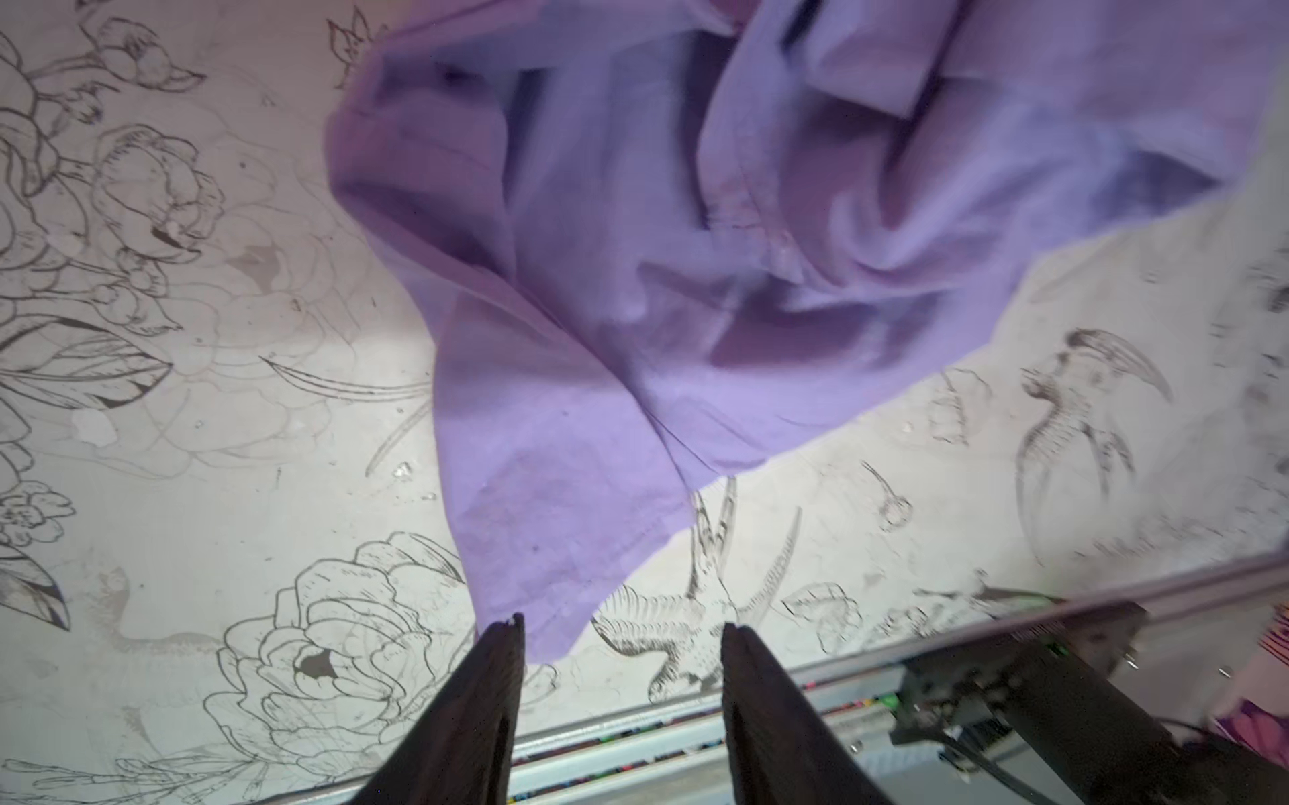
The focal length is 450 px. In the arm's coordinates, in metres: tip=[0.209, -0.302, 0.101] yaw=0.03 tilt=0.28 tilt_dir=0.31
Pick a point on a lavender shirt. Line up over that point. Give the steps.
Lavender shirt: at (700, 213)
Where the gripper would land: (570, 464)
Error right in the picture ≈ 0.049 m
Error up in the picture ≈ 0.078 m
Picture right, in the arm's axes = (cos(yaw), sin(yaw)) = (cos(0.03), sin(0.03)) = (1.000, 0.030)
Picture up, in the arm's axes = (-sin(yaw), cos(yaw)) = (-0.030, 1.000)
Move = error right × picture right + error up × picture up = 0.049 × (1.000, 0.030) + 0.078 × (-0.030, 1.000) = (0.047, 0.079) m
Goal = tip + move = (0.209, -0.302) + (0.047, 0.079) = (0.256, -0.223) m
Length of the move = √(0.047² + 0.079²) = 0.092 m
Lined up before moving (within 0.02 m)? 0.092 ≥ 0.02, so no
